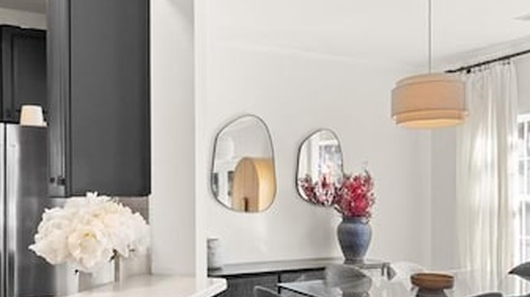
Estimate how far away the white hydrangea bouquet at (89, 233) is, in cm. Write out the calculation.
Edges: (34, 236), (150, 236)
Actual size: about 30.9 cm
Apparent size = 150 - 34 = 116 px
Focal length: about 550 px
Depth = focal length * actual size / apparent size = 550 * 30.9 / 116 = 146.5 cm
